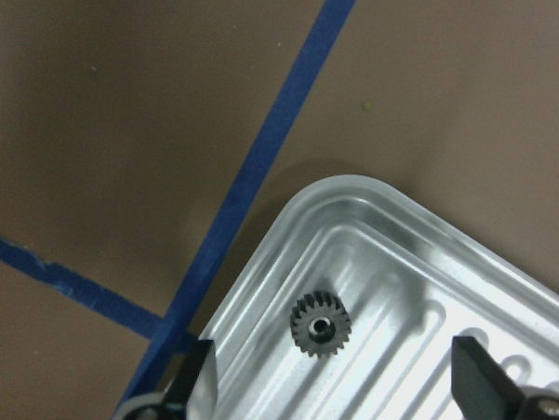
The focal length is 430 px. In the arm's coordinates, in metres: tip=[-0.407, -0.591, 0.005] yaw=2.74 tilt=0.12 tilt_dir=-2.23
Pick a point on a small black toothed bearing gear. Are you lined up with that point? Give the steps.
Small black toothed bearing gear: at (319, 319)
Where the gripper would land: (329, 346)
Offset right in the image ~ -0.004 m
Offset up in the image ~ 0.010 m
Image right, in the arm's axes = (cos(yaw), sin(yaw)) = (cos(2.74), sin(2.74)) = (-0.920, 0.391)
Image up, in the arm's axes = (-sin(yaw), cos(yaw)) = (-0.391, -0.920)
Move = offset right * image right + offset up * image up = -0.004 * (-0.920, 0.391) + 0.010 * (-0.391, -0.920) = (0.000, -0.011) m
Goal = tip + move = (-0.407, -0.591) + (0.000, -0.011) = (-0.407, -0.602) m
Distance to move = sqrt(0.000**2 + (-0.011)**2) = 0.011 m
Lined up (within 0.02 m)? 0.011 < 0.02, so yes
